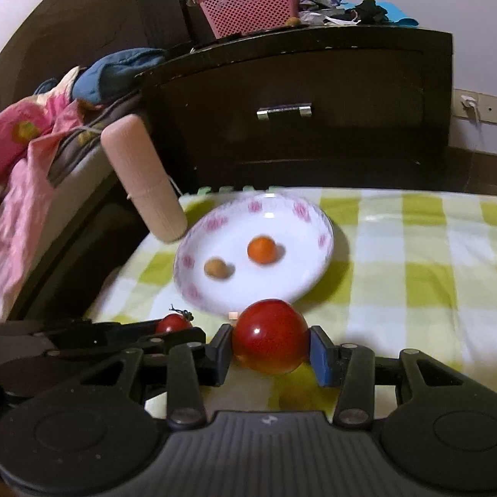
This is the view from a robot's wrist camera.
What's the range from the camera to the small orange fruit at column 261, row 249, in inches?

12.3 in

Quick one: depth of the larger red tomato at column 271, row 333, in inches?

5.0 in

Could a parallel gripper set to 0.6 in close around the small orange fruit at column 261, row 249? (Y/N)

N

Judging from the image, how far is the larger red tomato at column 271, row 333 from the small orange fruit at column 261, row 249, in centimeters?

19.1 cm

